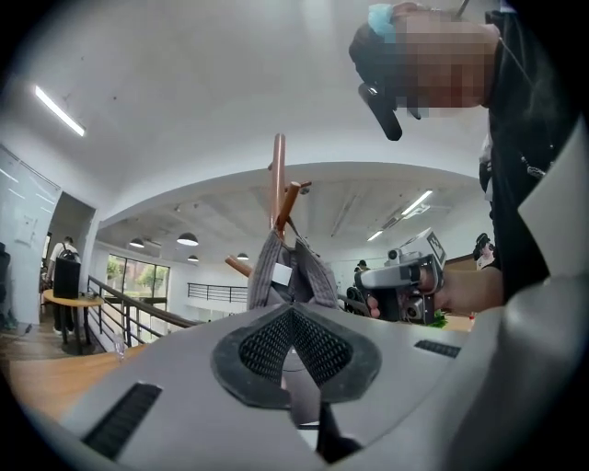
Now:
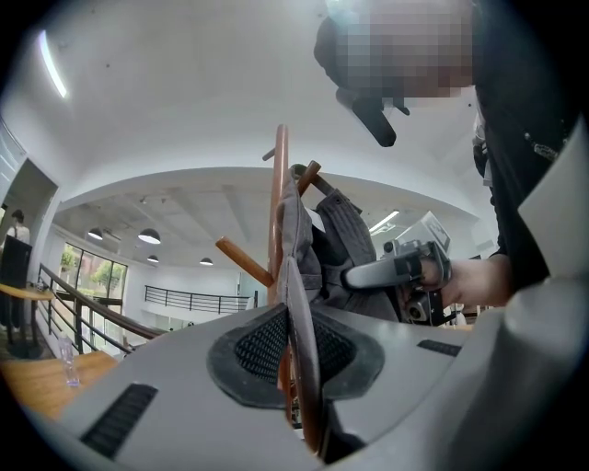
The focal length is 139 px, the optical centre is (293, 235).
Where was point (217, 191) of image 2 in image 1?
[245, 191]
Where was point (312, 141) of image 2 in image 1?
[328, 130]
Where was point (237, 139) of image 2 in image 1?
[254, 142]
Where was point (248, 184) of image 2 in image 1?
[271, 183]
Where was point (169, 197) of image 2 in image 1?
[201, 202]
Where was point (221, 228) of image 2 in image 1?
[253, 224]
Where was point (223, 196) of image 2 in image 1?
[251, 194]
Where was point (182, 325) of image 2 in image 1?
[224, 316]
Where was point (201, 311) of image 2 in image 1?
[241, 303]
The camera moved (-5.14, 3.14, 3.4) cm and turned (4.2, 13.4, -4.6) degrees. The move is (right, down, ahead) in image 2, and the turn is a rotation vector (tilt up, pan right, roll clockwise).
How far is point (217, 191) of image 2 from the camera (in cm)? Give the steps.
Match in image 1: (245, 191)
Lens distortion: too large to triangulate
Depth by eye ≈ 303.7 cm
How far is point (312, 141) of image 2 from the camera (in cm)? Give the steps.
Match in image 1: (328, 130)
Lens distortion: too large to triangulate
Depth by eye ≈ 107.6 cm
